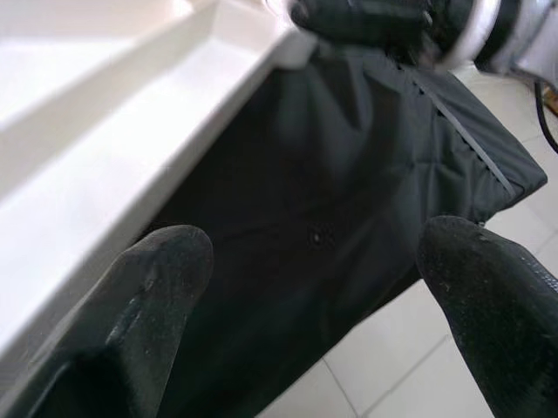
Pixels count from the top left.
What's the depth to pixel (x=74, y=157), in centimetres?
Roughly 15.2 cm.
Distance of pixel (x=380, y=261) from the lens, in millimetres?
About 216 mm from the camera.
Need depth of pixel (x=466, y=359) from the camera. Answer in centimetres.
Estimated at 7.8 cm.
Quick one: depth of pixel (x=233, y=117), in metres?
I'd estimate 0.224 m.
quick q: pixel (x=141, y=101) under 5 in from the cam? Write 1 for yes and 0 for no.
0
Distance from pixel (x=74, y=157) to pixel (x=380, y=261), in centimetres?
Close to 17.1 cm.
